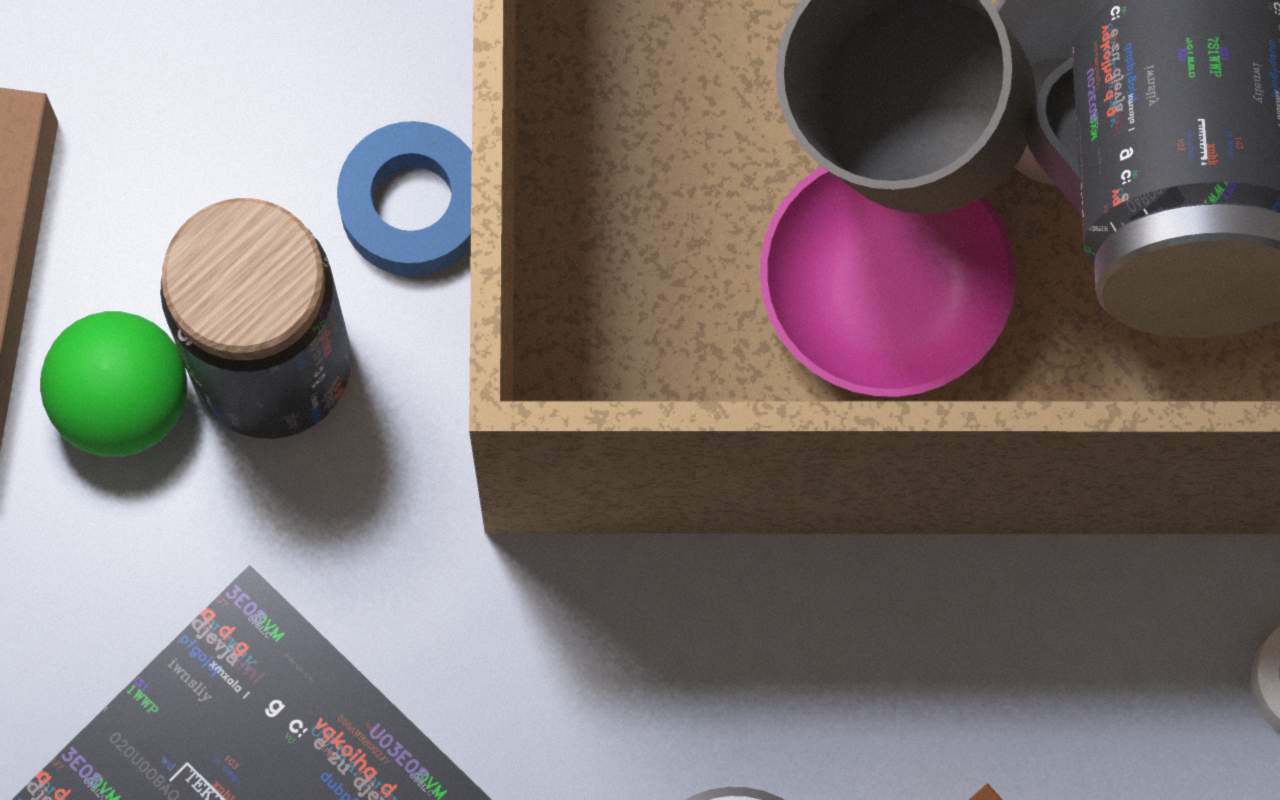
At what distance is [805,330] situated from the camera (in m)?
1.587

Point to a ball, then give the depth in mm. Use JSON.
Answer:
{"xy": [113, 383], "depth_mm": 1536}

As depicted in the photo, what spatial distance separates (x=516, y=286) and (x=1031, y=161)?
0.209 meters

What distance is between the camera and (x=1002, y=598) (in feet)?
5.166

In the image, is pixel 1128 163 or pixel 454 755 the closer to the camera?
pixel 1128 163

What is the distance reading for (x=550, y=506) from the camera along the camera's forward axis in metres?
1.533

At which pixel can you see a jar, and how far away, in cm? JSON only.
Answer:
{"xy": [256, 317], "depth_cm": 146.5}

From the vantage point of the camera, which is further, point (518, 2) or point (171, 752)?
point (518, 2)

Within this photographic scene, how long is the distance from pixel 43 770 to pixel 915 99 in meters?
0.419

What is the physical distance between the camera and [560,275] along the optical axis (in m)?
1.603

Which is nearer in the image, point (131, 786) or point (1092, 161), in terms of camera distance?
point (1092, 161)

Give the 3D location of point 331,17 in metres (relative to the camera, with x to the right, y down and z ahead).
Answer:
(-0.125, -0.155, 1.632)

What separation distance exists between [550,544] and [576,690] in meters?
0.059

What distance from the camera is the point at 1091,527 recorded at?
1.570m

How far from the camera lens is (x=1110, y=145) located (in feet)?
4.654

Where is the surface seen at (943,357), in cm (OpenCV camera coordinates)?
(11.9, -1.7, 158.4)

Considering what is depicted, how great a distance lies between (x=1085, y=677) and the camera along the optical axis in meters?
1.567

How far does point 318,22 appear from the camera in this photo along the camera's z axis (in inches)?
64.22

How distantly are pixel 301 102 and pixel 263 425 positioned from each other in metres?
0.144
